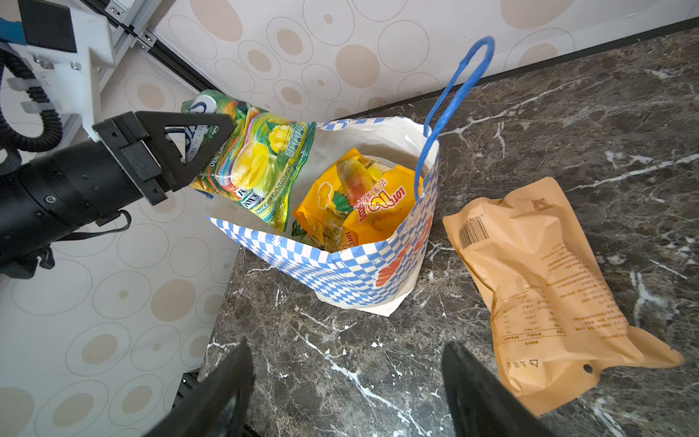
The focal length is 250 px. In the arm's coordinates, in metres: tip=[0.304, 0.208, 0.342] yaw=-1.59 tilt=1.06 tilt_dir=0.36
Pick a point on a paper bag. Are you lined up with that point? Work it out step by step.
Paper bag: pixel (340, 272)
Going straight down, the gripper lands at: (479, 351)
Gap right in the image: about -0.085 m
Gap up in the image: about 0.070 m
Image right, in the arm's axes = (cos(yaw), sin(yaw)) = (cos(-1.59), sin(-1.59)) = (-0.019, -1.000)
Image up, in the arm's axes = (-sin(yaw), cos(yaw)) = (1.000, -0.019)
Move = gap right * image right + gap up * image up = -0.085 * (-0.019, -1.000) + 0.070 * (1.000, -0.019) = (0.072, 0.084) m
New position = tip + move = (0.304, 0.208) + (0.072, 0.084) = (0.376, 0.292) m
Distance to move = sqrt(0.072^2 + 0.084^2) = 0.111 m
Lined up (within 0.02 m)? 0.111 >= 0.02, so no
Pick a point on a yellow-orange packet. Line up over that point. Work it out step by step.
Yellow-orange packet: pixel (363, 197)
Going straight down, the gripper lands at: (479, 351)
Gap right in the image: about -0.068 m
Gap up in the image: about 0.162 m
Image right, in the arm's axes = (cos(yaw), sin(yaw)) = (cos(-1.59), sin(-1.59)) = (-0.019, -1.000)
Image up, in the arm's axes = (-sin(yaw), cos(yaw)) = (1.000, -0.019)
Move = gap right * image right + gap up * image up = -0.068 * (-0.019, -1.000) + 0.162 * (1.000, -0.019) = (0.163, 0.065) m
New position = tip + move = (0.304, 0.208) + (0.163, 0.065) = (0.467, 0.273) m
Distance to move = sqrt(0.163^2 + 0.065^2) = 0.175 m
Lined up already (within 0.02 m)? 0.175 >= 0.02, so no
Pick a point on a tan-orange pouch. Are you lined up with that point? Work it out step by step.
Tan-orange pouch: pixel (548, 279)
Going straight down, the gripper lands at: (479, 351)
Gap right in the image: about 0.099 m
Gap up in the image: about 0.072 m
Image right, in the arm's axes = (cos(yaw), sin(yaw)) = (cos(-1.59), sin(-1.59)) = (-0.019, -1.000)
Image up, in the arm's axes = (-sin(yaw), cos(yaw)) = (1.000, -0.019)
Move = gap right * image right + gap up * image up = 0.099 * (-0.019, -1.000) + 0.072 * (1.000, -0.019) = (0.070, -0.100) m
New position = tip + move = (0.304, 0.208) + (0.070, -0.100) = (0.374, 0.108) m
Distance to move = sqrt(0.070^2 + (-0.100)^2) = 0.122 m
Lined up (within 0.02 m)? 0.122 >= 0.02, so no
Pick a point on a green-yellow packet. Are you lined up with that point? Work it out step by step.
Green-yellow packet: pixel (260, 162)
Going straight down, the gripper lands at: (479, 351)
Gap right in the image: about -0.138 m
Gap up in the image: about 0.175 m
Image right, in the arm's axes = (cos(yaw), sin(yaw)) = (cos(-1.59), sin(-1.59)) = (-0.019, -1.000)
Image up, in the arm's axes = (-sin(yaw), cos(yaw)) = (1.000, -0.019)
Move = gap right * image right + gap up * image up = -0.138 * (-0.019, -1.000) + 0.175 * (1.000, -0.019) = (0.178, 0.135) m
New position = tip + move = (0.304, 0.208) + (0.178, 0.135) = (0.482, 0.343) m
Distance to move = sqrt(0.178^2 + 0.135^2) = 0.223 m
Lined up (within 0.02 m)? 0.223 >= 0.02, so no
